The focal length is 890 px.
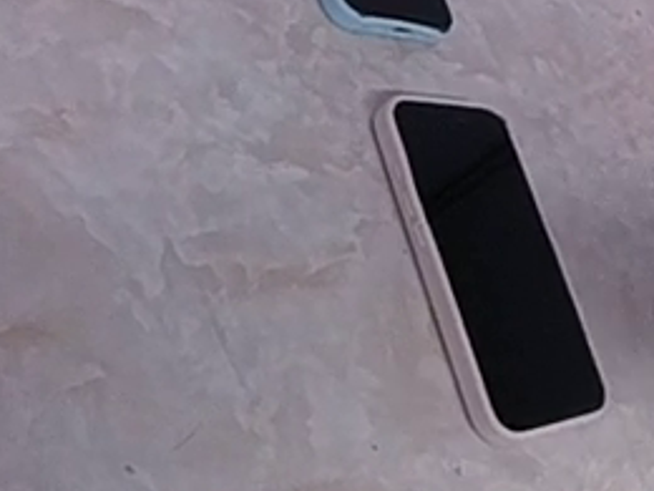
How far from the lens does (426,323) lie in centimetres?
33.8

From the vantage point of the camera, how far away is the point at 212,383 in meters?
0.275

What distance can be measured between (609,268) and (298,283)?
188 mm

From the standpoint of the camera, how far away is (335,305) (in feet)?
1.040

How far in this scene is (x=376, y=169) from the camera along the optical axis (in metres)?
0.362

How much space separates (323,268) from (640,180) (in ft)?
0.808

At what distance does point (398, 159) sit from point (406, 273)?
1.87 inches

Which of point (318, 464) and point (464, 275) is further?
point (464, 275)

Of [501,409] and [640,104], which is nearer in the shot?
[501,409]

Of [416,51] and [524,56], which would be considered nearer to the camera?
[416,51]

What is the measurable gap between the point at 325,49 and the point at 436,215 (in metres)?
0.089

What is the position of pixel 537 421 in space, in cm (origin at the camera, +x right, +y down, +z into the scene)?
(8.0, 6.8, 33.2)

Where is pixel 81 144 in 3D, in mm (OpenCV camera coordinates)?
(-82, -33, 287)

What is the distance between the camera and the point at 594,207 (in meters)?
0.442

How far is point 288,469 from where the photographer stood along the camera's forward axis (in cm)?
27.6

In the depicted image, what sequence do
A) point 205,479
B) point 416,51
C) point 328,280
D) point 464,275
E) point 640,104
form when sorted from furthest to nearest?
point 640,104 > point 416,51 > point 464,275 > point 328,280 > point 205,479

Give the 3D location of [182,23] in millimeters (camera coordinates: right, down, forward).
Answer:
(-57, -85, 336)

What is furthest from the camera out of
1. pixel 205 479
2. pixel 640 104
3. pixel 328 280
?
pixel 640 104

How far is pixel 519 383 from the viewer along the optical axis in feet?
1.096

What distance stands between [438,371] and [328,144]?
0.099 meters

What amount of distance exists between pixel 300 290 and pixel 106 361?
0.080 m

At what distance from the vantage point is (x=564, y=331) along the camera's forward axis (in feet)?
1.191

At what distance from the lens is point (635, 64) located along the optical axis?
0.548 meters
